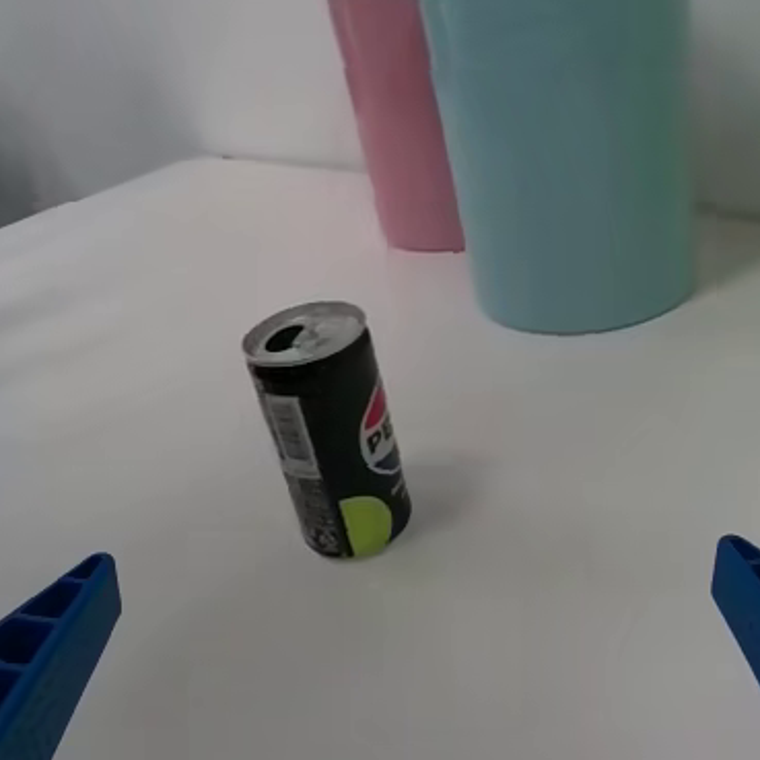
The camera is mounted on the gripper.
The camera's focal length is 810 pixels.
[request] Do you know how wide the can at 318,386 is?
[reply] I'd estimate 4.9 cm.
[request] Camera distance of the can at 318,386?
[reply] Estimated at 31.7 cm.
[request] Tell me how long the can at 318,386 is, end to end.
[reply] Maybe 11.3 cm.
